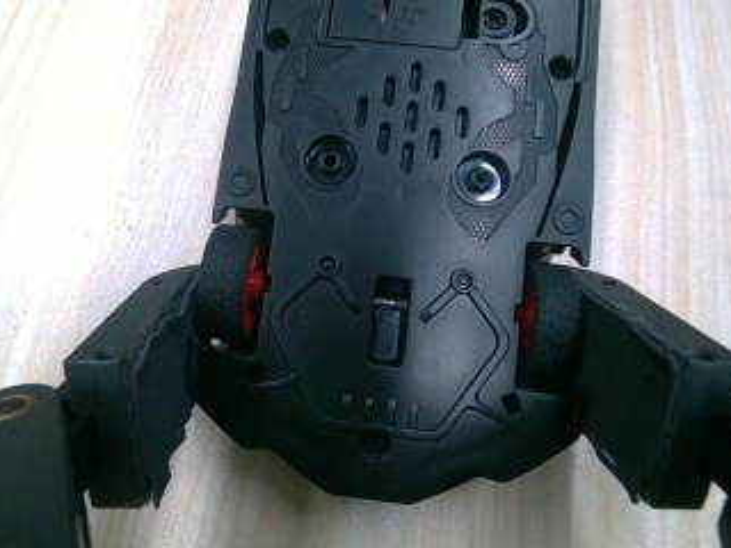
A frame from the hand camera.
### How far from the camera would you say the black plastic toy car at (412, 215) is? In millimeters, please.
84 millimeters

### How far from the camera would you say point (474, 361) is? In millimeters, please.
81 millimeters

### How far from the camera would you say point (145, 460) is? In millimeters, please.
65 millimeters

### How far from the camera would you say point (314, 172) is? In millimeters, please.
85 millimeters

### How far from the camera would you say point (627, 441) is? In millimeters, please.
72 millimeters

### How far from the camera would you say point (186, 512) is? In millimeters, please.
95 millimeters

